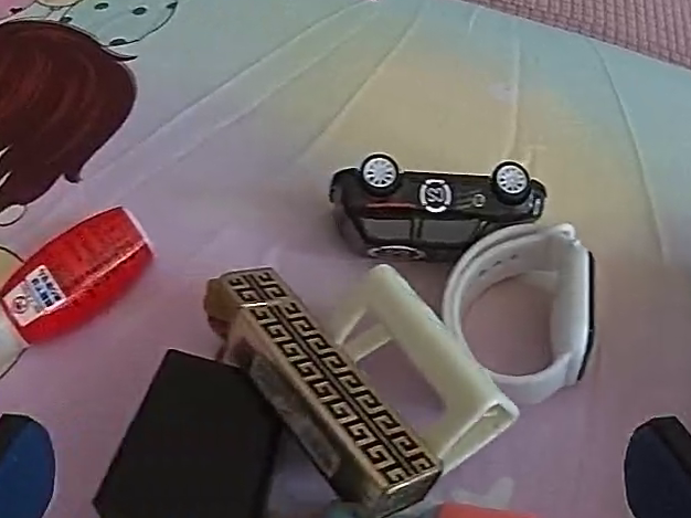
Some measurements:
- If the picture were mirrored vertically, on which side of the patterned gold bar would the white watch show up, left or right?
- Right
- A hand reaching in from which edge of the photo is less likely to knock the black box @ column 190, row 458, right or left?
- Right
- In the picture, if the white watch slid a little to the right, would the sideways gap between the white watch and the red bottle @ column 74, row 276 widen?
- Yes
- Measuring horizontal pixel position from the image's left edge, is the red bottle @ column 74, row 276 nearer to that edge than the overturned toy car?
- Yes
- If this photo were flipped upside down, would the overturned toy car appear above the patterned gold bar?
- No
